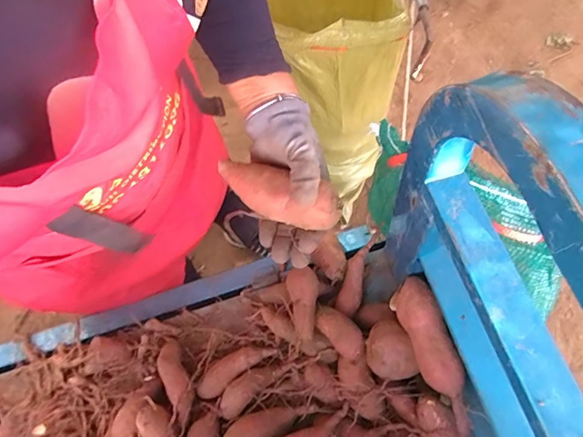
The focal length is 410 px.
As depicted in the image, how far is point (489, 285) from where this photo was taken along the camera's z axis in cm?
31.6

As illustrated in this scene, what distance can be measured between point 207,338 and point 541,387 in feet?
1.551

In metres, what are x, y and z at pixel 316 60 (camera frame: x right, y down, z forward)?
(0.051, -0.311, 0.814)

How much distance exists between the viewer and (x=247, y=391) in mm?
559

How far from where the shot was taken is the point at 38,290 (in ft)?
1.715

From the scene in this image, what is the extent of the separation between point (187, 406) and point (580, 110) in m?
0.559

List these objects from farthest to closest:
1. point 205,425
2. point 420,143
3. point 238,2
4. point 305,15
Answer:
point 305,15
point 205,425
point 238,2
point 420,143

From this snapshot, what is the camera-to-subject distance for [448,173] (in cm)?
36.1

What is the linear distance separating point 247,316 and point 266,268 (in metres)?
0.091

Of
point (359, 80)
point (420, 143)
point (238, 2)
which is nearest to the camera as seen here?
point (420, 143)

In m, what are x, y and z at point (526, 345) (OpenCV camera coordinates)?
(0.176, 0.095, 0.296)

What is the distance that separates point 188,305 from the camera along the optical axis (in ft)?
2.186

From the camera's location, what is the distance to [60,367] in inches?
25.28

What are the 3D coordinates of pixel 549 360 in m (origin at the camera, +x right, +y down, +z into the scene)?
(0.190, 0.104, 0.290)

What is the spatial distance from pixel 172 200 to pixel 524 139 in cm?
53.1

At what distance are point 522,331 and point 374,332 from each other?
0.246m

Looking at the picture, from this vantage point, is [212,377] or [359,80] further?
[359,80]

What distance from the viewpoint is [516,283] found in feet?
1.032

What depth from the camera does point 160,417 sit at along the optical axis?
56.5 centimetres

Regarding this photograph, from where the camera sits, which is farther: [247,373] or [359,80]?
[359,80]

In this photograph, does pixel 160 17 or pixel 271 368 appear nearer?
pixel 160 17

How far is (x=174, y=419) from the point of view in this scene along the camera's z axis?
1.842 feet

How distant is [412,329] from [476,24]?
1.786 meters
